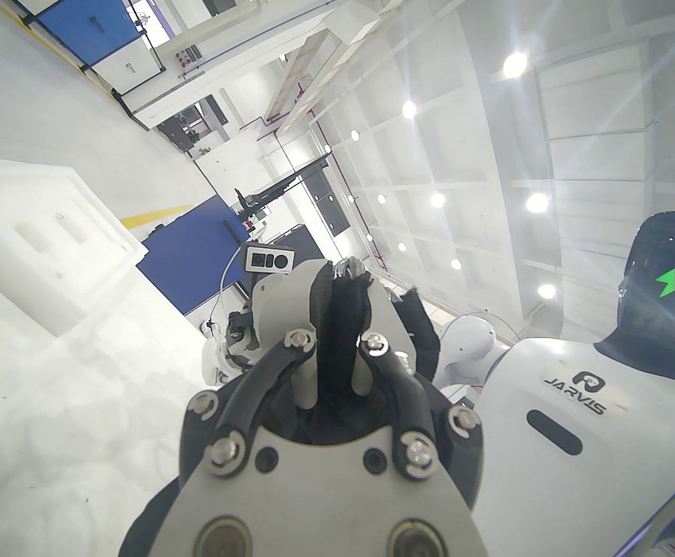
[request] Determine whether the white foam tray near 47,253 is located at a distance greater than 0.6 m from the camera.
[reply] nope
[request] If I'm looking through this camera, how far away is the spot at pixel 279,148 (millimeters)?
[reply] 6386 mm
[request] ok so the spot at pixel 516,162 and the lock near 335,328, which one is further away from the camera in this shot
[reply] the spot at pixel 516,162
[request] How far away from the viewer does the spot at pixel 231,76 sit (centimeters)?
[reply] 399.5 cm
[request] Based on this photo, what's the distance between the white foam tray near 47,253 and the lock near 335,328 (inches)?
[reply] 14.9 in
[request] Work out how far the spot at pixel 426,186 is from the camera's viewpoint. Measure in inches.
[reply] 173.6 in
